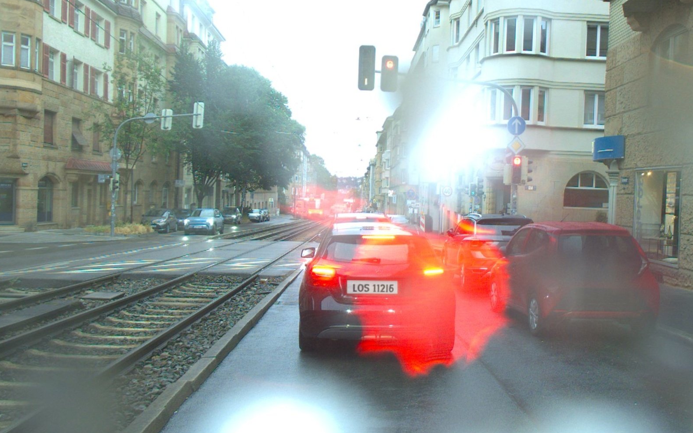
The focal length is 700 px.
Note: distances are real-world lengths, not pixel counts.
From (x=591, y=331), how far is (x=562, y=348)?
0.80 m

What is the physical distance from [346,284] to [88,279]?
8.92 meters

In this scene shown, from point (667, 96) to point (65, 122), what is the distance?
33.2 m

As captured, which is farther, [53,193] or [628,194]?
[53,193]

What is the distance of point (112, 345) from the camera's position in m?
8.92

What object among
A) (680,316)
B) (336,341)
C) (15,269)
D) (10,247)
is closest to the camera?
(336,341)

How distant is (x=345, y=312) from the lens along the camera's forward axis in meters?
7.64

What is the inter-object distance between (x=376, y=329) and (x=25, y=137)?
1269 inches

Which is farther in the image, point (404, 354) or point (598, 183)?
point (598, 183)

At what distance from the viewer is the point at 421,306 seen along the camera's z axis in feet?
24.6

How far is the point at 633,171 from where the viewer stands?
17.2m

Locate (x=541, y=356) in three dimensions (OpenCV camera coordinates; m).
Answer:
(2.18, 1.49, 7.79)

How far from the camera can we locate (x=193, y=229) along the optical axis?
43.5 m

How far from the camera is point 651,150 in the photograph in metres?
16.3

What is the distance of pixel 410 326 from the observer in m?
7.50

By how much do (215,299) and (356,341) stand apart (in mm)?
6357

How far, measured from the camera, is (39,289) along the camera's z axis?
14.1 meters

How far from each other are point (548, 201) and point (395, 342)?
90.2 feet

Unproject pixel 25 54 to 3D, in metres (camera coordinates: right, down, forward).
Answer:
(-15.48, -7.45, 34.61)

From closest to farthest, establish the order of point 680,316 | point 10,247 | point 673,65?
point 680,316
point 673,65
point 10,247

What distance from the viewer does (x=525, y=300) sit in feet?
32.5

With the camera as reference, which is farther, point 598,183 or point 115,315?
point 598,183

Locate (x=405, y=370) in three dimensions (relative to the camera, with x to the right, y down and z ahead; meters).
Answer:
(0.62, 1.55, 7.45)
